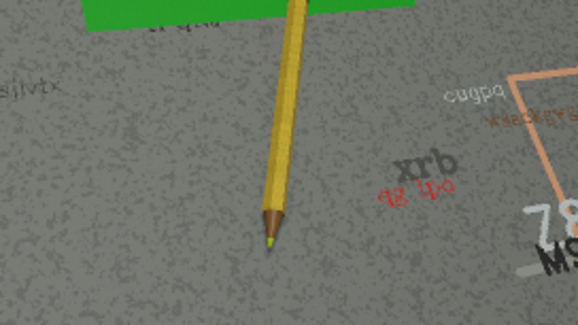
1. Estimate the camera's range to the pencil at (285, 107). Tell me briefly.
Close to 0.358 meters.
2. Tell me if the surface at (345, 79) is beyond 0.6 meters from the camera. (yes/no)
No
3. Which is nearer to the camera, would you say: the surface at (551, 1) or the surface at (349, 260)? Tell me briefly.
It's the surface at (349, 260).
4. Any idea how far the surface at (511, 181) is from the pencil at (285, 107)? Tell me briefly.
0.104 meters or so.
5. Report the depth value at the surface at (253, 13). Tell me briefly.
Depth: 0.384 meters.
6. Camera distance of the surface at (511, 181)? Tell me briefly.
Roughly 0.384 meters.
